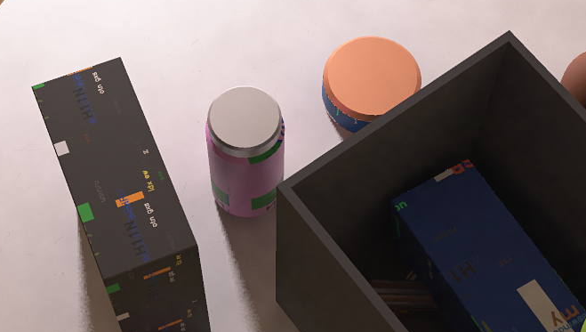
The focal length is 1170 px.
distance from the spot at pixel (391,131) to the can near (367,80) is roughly 0.215 m
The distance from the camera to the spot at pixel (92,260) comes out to 0.958 m.
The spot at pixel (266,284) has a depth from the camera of 0.951 m.
